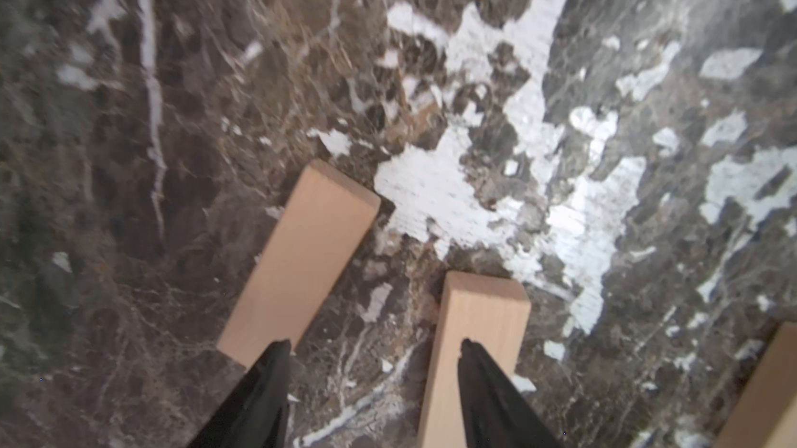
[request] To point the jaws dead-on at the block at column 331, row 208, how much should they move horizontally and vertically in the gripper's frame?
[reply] 1.5 centimetres to the left, 2.9 centimetres up
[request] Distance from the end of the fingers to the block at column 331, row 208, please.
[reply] approx 4.7 centimetres
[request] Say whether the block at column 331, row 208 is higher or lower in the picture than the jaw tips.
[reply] higher
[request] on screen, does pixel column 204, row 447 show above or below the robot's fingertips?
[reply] below
